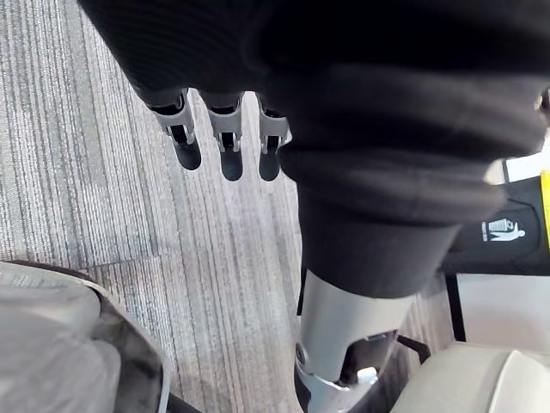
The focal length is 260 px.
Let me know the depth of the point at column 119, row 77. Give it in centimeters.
Its depth is about 39.0 cm.
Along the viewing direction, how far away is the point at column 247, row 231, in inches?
Its depth is about 19.9 in.
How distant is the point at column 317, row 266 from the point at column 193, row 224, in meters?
0.401 m
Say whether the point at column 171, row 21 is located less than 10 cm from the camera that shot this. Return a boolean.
true
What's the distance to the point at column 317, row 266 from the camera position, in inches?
2.9 in.
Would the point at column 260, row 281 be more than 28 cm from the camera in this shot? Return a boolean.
true
